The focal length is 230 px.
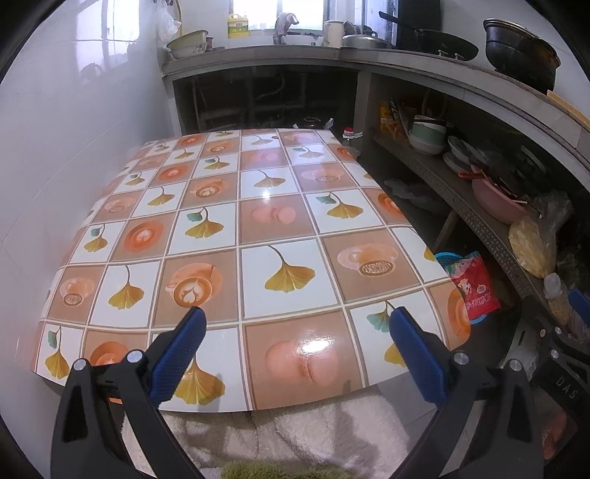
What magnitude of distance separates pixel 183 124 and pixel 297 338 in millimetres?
1332

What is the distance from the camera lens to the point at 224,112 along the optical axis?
133.5 centimetres

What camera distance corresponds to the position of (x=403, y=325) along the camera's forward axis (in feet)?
0.306

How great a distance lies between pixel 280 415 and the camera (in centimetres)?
15.8

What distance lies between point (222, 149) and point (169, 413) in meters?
0.509

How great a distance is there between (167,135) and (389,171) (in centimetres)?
123.0

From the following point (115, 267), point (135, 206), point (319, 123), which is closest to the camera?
point (115, 267)

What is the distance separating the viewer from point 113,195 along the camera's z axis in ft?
1.140

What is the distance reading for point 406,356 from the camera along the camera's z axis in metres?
0.086

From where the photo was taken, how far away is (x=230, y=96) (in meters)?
1.260

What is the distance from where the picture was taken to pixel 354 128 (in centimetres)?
106.2

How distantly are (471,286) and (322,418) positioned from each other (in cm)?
61.7

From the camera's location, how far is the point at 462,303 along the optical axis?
19.7 cm

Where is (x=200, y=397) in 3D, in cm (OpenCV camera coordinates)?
(-7.7, 12.0, 14.3)

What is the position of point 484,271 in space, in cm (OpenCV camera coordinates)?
(56.2, 6.8, 49.7)

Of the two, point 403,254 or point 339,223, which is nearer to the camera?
point 403,254

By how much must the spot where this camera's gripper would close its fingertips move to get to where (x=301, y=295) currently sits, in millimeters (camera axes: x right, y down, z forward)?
(6, 10, 82)

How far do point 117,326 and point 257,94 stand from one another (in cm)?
146.7

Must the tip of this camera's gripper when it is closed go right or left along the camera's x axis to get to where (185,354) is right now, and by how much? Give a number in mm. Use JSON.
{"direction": "left", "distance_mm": 48}

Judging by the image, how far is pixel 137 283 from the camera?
8.56 inches

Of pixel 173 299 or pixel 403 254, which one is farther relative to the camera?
pixel 403 254

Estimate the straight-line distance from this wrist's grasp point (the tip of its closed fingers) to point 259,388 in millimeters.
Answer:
84

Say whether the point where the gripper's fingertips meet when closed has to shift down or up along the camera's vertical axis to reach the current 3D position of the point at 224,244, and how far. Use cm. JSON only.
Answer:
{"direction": "up", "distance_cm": 3.9}

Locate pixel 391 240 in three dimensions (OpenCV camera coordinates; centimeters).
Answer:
(11.9, -1.0, 26.3)

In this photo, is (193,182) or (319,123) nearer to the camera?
(193,182)

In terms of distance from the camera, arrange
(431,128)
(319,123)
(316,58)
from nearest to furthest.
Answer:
(431,128), (316,58), (319,123)

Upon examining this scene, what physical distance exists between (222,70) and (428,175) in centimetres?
110.7
